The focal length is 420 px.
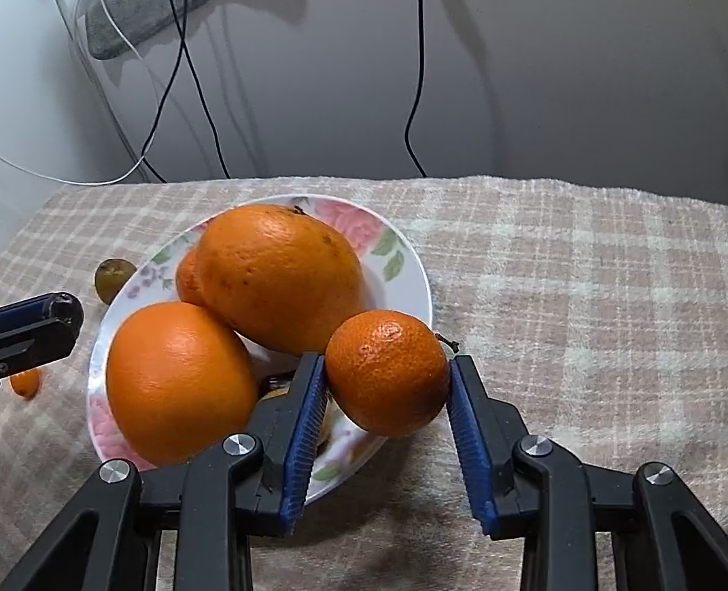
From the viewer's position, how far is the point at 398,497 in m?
0.150

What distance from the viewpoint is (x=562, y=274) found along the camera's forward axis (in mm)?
198

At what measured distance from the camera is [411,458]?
158 millimetres

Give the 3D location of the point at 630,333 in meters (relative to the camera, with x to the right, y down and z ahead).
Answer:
(0.124, 0.021, 0.167)

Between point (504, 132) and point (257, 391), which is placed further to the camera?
point (504, 132)

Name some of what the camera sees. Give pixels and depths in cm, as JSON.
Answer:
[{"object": "small orange mandarin", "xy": [388, 371], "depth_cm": 10.5}]

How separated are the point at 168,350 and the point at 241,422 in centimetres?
3.6

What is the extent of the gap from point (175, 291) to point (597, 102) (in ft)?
1.217

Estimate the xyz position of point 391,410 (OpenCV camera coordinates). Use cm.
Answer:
(0.7, 3.0, 10.6)

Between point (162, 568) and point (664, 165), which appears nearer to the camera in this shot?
point (162, 568)

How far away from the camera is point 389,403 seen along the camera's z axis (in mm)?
105

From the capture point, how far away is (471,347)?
186 mm

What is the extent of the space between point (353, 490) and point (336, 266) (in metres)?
0.090

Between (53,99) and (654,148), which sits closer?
(654,148)

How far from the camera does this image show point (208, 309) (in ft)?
0.536

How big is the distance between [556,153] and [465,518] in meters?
0.351

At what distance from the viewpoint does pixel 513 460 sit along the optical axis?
77mm

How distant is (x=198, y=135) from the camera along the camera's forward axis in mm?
499
